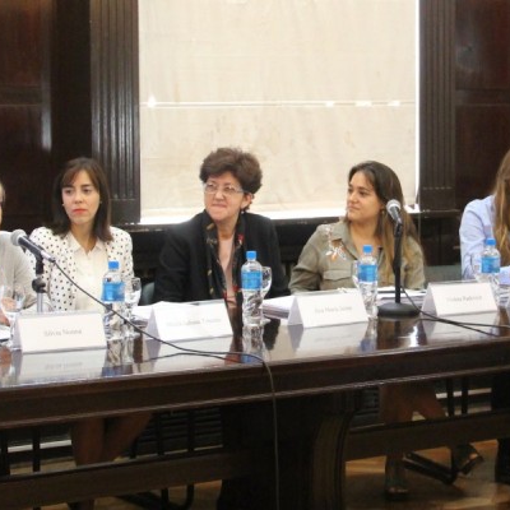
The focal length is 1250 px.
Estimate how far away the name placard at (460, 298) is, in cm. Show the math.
Opposite edges: (422, 304), (496, 300)
Actual span: about 21.7 cm
Span in pixels = sqrt((496 - 422)^2 + (304 - 300)^2) = 74 px
Distance = focal length * actual span / span in pixels = 1250 * 21.7 / 74 = 366.6 cm
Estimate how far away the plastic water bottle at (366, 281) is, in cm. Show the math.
Opposite edges: (368, 244), (368, 318)
Actual span: about 21.2 cm
Span in pixels = 318 - 244 = 74 px
Distance = focal length * actual span / span in pixels = 1250 * 21.2 / 74 = 358.1 cm
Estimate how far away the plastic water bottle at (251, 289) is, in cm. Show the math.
Opposite edges: (251, 250), (251, 327)
Actual span: about 21.4 cm
Span in pixels = 327 - 250 = 77 px
Distance = focal length * actual span / span in pixels = 1250 * 21.4 / 77 = 347.4 cm
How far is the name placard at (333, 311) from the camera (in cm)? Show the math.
Opposite edges: (289, 312), (365, 305)
Actual span: about 21.0 cm
Span in pixels = sqrt((365 - 289)^2 + (312 - 305)^2) = 76 px
Distance = focal length * actual span / span in pixels = 1250 * 21.0 / 76 = 345.4 cm
